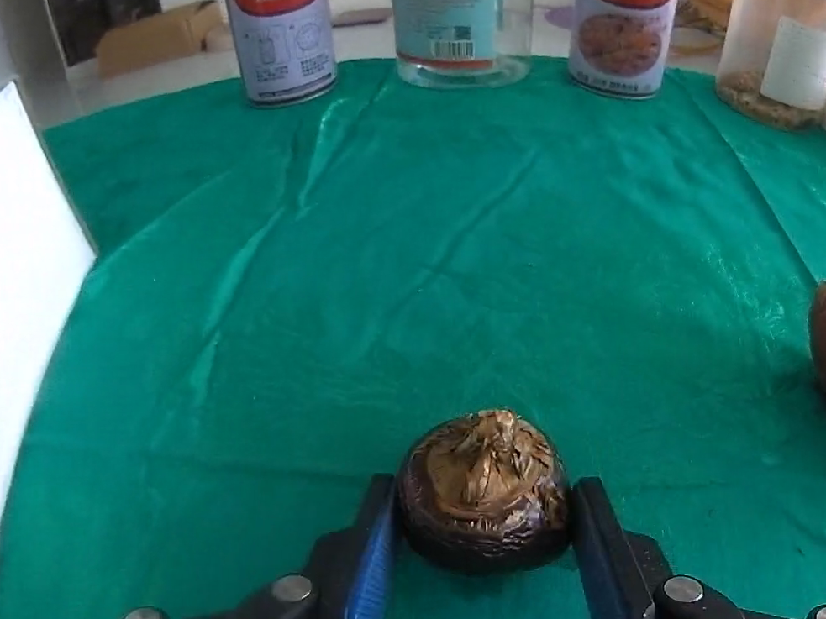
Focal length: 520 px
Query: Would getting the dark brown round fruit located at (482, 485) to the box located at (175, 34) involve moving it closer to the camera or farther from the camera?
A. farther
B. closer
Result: A.
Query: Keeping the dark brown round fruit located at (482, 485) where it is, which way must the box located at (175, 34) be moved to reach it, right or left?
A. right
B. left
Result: A.
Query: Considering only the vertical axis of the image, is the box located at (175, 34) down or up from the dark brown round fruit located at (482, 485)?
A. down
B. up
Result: B.
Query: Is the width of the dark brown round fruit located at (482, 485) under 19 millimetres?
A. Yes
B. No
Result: B.
